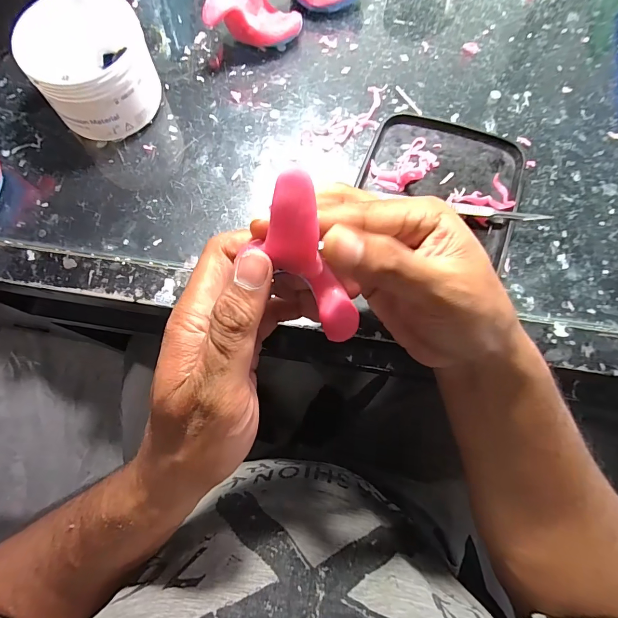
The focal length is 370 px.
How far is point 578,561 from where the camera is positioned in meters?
0.24

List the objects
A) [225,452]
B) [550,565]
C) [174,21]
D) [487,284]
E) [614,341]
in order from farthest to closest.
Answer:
[174,21], [614,341], [550,565], [487,284], [225,452]

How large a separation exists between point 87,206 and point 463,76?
0.34 meters

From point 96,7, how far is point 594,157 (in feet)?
1.33

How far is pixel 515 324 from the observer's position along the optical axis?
7.79 inches

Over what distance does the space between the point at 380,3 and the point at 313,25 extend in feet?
0.23

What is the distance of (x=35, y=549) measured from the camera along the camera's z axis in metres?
0.22

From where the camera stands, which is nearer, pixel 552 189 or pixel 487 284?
pixel 487 284

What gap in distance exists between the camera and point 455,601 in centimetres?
24.6

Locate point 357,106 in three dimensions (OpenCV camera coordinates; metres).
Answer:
(0.041, -0.175, 0.330)

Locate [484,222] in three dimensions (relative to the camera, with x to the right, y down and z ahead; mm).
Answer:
(133, -66, 299)

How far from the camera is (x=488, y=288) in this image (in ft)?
0.60

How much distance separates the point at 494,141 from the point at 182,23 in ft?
0.99

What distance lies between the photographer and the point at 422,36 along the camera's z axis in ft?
1.17

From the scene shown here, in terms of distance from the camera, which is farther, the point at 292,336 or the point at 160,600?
the point at 292,336

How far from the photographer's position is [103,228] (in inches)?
11.33

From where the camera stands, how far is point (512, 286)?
29.1 centimetres

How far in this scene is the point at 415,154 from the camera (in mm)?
313

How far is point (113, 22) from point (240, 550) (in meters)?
0.38

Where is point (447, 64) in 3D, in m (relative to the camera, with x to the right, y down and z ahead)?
(0.122, -0.219, 0.347)

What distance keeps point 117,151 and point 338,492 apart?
34.7cm

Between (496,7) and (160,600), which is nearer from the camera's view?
(160,600)

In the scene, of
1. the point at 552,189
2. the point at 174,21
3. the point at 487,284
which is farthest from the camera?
the point at 174,21
